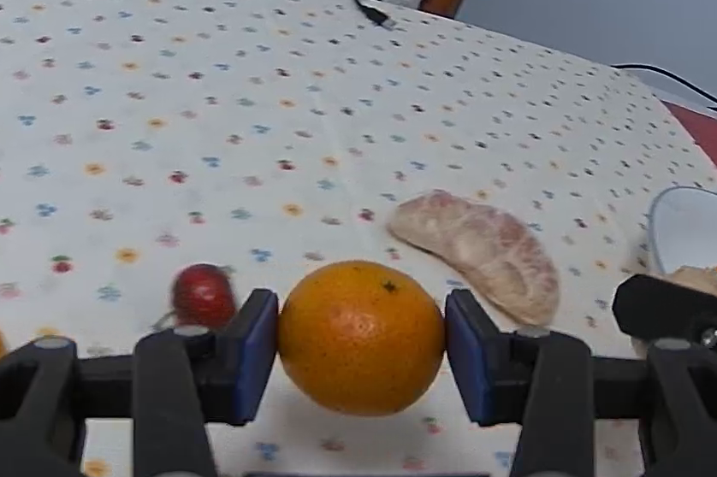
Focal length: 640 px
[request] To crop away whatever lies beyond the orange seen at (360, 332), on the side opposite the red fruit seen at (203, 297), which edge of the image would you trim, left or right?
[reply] Right
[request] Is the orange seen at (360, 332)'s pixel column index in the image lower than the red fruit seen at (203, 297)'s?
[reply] No
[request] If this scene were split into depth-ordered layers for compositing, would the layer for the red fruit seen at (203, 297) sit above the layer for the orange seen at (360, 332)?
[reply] No
